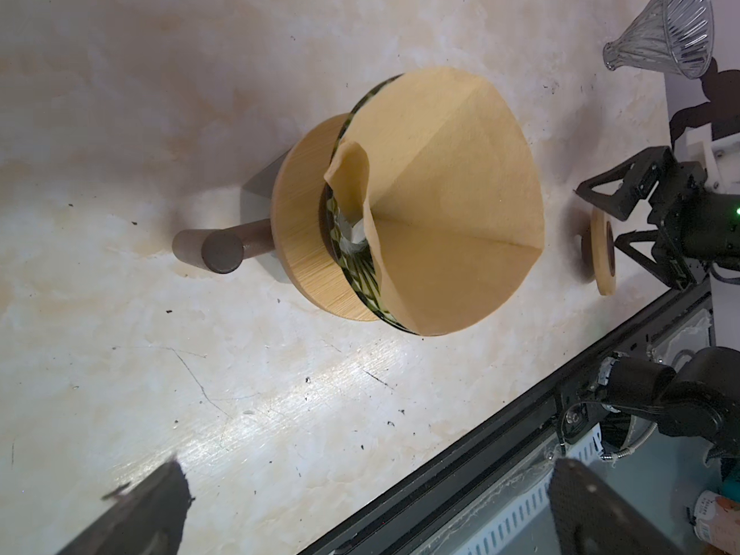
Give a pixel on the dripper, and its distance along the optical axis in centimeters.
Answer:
(372,275), 12.9 centimeters

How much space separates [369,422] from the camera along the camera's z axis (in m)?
0.327

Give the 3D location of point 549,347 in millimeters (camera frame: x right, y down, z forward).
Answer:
(206, 75, 442)

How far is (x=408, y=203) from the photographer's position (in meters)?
0.199

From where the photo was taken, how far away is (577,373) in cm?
46.0

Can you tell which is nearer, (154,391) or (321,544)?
(154,391)

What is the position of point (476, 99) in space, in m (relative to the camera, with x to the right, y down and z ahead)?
(0.043, -0.067, 0.152)

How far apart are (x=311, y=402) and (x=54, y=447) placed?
15.8 cm

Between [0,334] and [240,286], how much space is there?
12.9cm

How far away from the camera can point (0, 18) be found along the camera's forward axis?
0.200 m

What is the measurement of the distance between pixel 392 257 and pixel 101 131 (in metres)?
0.189

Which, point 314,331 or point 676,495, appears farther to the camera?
point 676,495

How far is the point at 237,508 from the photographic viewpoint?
275 mm

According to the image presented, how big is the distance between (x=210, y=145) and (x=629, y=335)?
21.54 inches

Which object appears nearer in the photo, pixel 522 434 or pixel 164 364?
pixel 164 364

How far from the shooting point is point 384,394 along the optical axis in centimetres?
33.3

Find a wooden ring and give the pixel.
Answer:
[603,253]

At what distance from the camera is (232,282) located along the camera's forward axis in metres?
0.266

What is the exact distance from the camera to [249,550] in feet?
0.922
